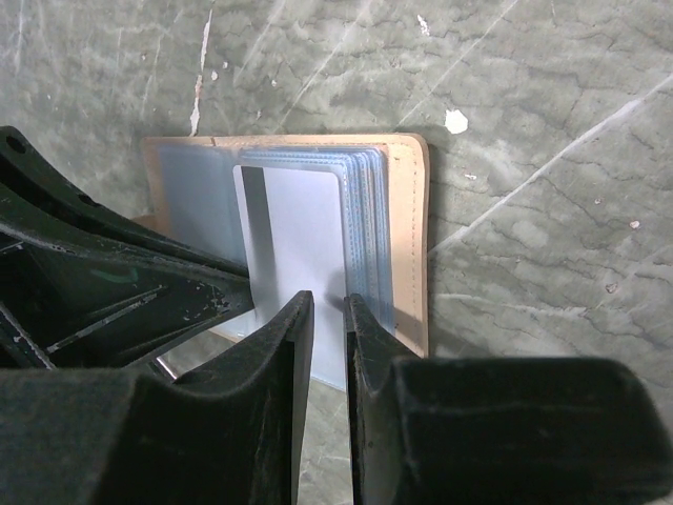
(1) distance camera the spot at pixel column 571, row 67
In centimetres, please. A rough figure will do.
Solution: 10
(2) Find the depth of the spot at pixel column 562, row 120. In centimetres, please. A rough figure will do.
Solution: 11
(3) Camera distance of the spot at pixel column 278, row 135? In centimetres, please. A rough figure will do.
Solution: 17
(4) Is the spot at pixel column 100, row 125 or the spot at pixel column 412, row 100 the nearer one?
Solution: spot at pixel column 412, row 100
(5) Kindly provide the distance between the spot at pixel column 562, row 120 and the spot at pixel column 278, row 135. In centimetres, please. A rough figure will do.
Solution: 10
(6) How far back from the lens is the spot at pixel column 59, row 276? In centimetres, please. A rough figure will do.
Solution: 15
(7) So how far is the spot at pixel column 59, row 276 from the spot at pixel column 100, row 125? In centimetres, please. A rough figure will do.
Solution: 14
